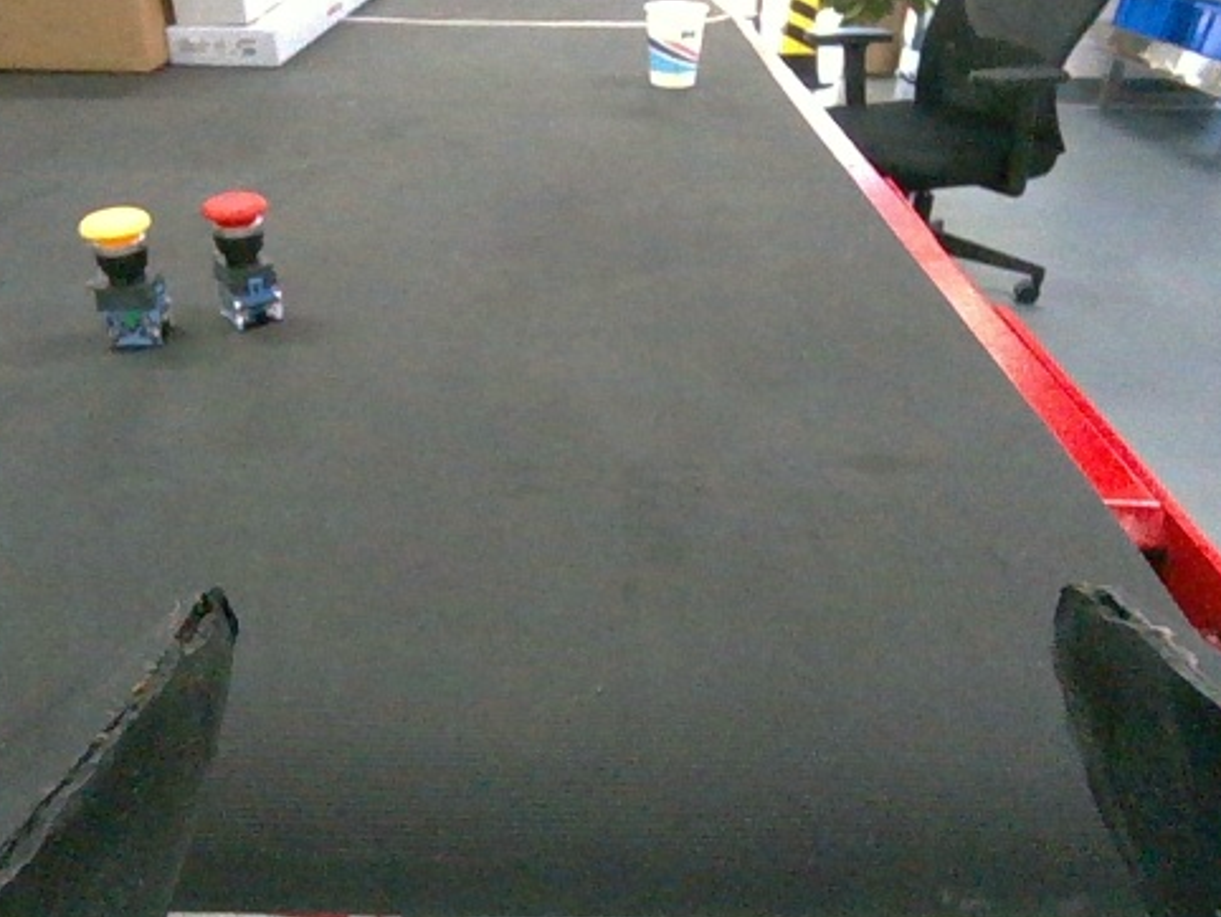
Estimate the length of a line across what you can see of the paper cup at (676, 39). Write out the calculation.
Physical size ≈ 9.7 cm
Opposite edges: (676, 1), (676, 89)
Size in the image = 89 − 1 = 88 px
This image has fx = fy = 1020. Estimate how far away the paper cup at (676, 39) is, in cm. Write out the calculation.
Depth = focal length × physical size ÷ size in the image = 1020 × 9.7 ÷ 88 = 112.4 cm
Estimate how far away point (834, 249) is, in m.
0.783
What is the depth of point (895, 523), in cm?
48.0
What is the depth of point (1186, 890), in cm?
8.6
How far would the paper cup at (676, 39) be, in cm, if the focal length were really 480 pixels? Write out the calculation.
Depth = focal length × physical size ÷ size in the image = 480 × 9.7 ÷ 88 = 52.9 cm
